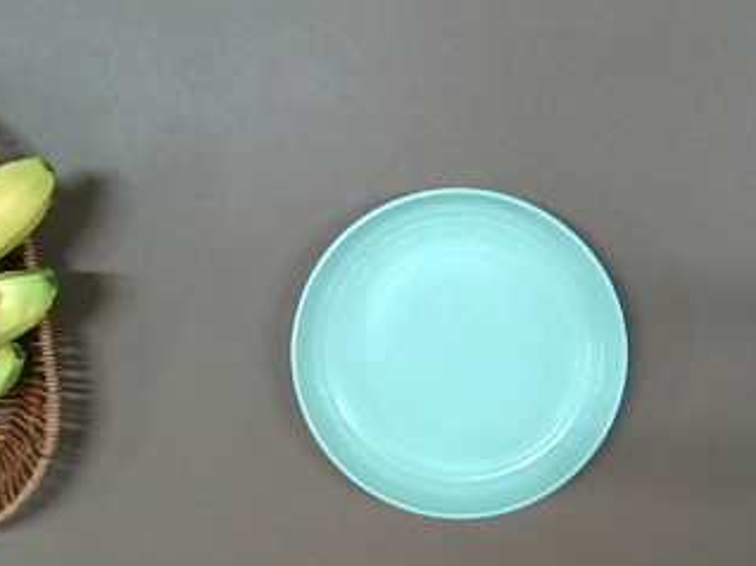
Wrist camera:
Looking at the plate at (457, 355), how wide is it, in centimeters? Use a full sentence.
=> The true width of the plate at (457, 355) is 20.1 cm.
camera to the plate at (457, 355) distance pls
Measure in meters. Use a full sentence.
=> The camera sees the plate at (457, 355) at a depth of 0.566 m.
